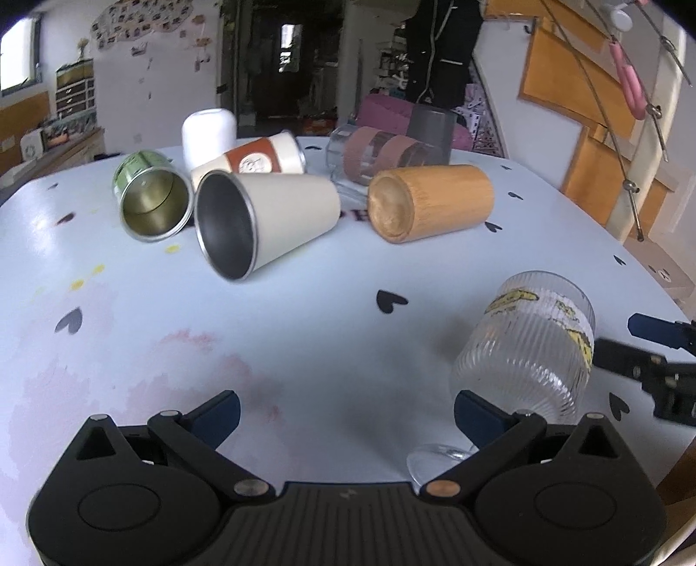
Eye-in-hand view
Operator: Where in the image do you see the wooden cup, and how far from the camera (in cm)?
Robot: [431, 200], 26 cm
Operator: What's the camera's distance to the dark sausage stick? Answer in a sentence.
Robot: There isn't a dark sausage stick in this view.
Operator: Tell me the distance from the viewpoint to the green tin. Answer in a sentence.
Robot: The depth is 25 cm.
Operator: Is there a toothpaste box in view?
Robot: no
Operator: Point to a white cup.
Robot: [209, 133]
